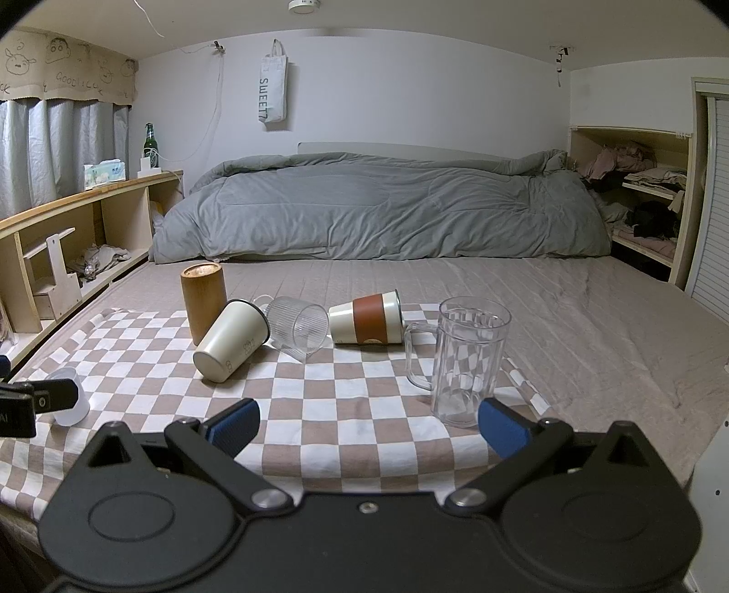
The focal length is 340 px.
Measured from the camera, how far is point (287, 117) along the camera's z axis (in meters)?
1.263

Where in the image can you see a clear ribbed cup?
(295, 327)

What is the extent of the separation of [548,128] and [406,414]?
171.2cm

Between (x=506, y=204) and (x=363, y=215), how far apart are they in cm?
58.3

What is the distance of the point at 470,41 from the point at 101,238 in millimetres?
1855

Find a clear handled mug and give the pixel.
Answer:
[466, 359]

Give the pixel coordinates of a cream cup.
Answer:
[233, 339]

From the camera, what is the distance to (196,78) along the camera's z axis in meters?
1.102

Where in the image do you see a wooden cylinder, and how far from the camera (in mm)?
(202,298), 454 mm

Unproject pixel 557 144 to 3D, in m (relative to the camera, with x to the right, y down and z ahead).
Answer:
(0.972, -0.898, 1.416)

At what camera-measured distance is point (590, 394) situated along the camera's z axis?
1.624 ft

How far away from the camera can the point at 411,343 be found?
46.6cm

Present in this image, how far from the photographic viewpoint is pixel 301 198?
1.142 meters

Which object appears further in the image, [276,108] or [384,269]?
[276,108]

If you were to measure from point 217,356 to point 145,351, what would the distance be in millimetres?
191

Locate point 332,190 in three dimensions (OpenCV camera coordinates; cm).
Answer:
(-14.4, -46.3, 118.2)

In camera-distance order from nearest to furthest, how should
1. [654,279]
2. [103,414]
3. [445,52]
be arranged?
[103,414] → [654,279] → [445,52]

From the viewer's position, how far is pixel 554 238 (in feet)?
3.905

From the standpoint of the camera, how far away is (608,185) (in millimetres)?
1235

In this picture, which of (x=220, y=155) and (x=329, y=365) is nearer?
(x=329, y=365)

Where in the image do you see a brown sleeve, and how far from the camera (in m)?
(367,319), 0.476 m

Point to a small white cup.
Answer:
[74,416]

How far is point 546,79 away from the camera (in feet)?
4.125
